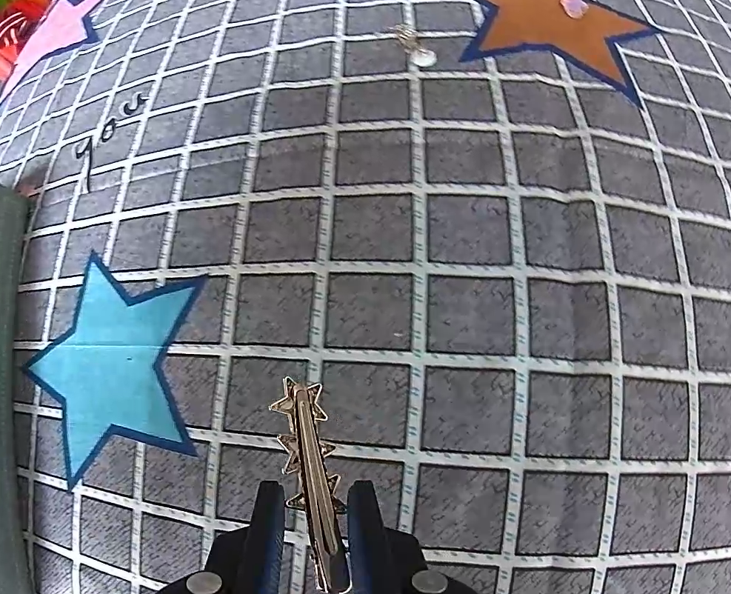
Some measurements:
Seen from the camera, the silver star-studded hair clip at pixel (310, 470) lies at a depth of 120 millimetres.
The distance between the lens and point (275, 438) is 184 millimetres.
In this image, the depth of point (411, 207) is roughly 207 millimetres.
